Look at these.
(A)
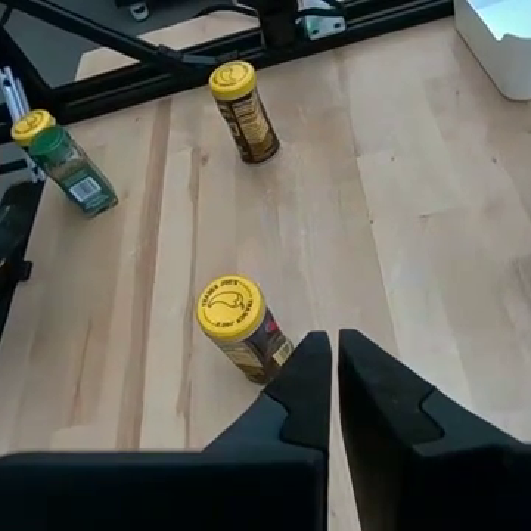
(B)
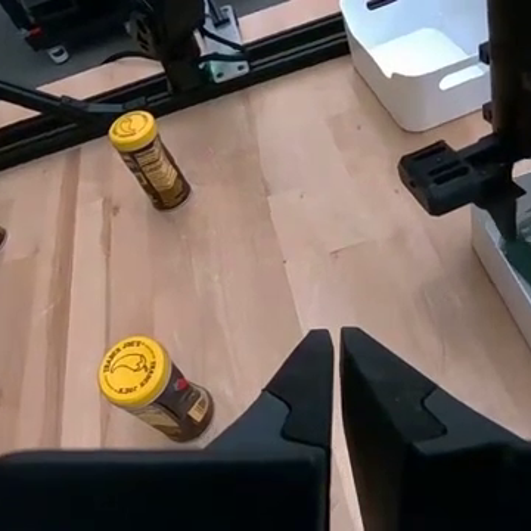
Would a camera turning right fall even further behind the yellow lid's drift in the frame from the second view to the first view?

no

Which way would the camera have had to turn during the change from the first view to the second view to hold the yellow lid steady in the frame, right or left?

left

